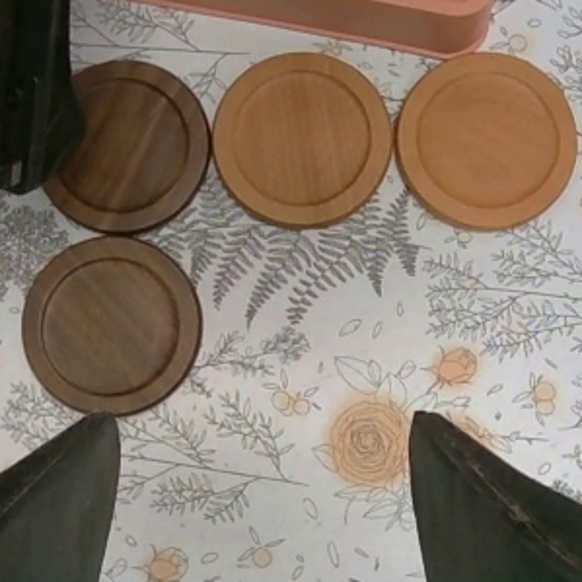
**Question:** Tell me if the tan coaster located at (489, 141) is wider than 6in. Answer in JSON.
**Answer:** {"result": false}

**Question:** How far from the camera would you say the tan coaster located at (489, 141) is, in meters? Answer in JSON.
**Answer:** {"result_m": 0.380}

